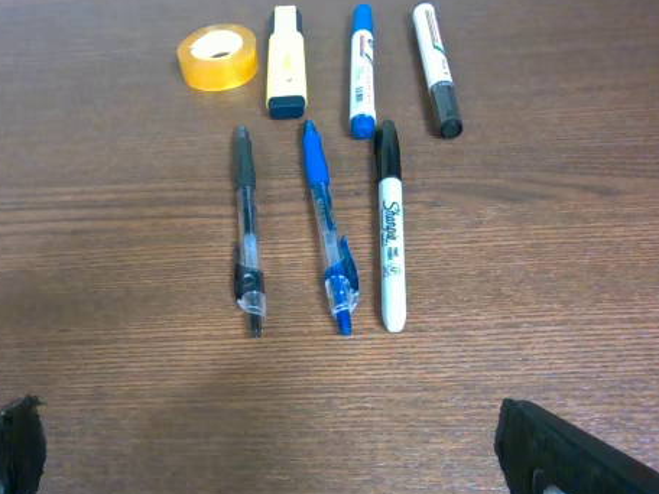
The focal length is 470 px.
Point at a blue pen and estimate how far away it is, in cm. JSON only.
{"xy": [341, 276], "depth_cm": 22.3}
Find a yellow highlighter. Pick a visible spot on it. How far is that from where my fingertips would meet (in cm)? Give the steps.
Where the fingertips would meet: at (273, 423), depth ~ 9.5 cm
Yellow highlighter: at (286, 84), depth ~ 30.3 cm
Forward = object depth - fingertip depth = 30.3 - 9.5 = 20.8 cm
Right of the fingertips ~ 0.8 cm
Down from the fingertips ~ -14.3 cm
Distance = sqrt(forward**2 + right**2 + down**2) = sqrt(20.8**2 + 0.8**2 + (-14.3)**2) = 25.3 cm
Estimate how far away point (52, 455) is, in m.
0.193
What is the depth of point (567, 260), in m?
0.229
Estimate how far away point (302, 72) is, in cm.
31.1
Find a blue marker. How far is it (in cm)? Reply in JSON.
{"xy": [360, 48], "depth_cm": 31.9}
